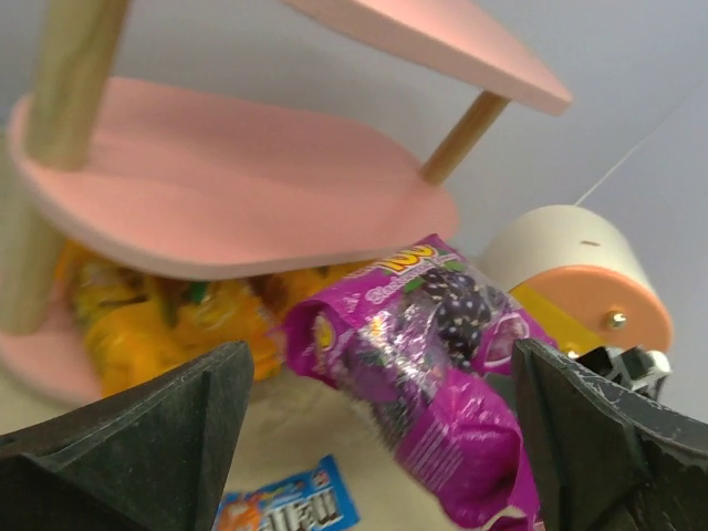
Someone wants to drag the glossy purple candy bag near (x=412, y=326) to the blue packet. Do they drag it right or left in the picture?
left
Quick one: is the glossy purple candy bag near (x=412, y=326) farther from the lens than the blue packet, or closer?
closer
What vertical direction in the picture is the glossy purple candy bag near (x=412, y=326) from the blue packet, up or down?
up
